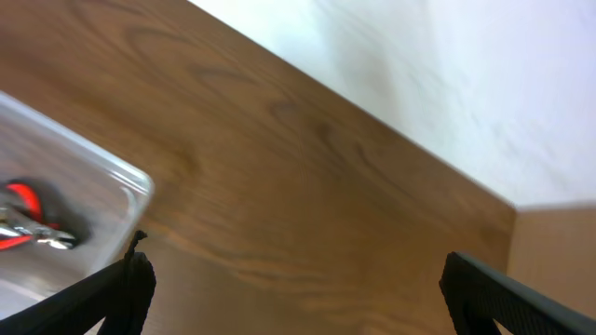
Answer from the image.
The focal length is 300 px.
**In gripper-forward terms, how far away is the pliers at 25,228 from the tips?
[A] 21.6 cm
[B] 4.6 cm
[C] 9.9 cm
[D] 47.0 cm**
[A]

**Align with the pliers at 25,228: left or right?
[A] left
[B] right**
[A]

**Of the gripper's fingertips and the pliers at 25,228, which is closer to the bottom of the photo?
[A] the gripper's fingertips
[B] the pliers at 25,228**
[A]

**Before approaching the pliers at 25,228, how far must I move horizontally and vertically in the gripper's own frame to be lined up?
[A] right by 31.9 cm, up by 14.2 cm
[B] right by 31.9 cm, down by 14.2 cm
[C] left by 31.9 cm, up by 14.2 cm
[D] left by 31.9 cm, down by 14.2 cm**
[D]

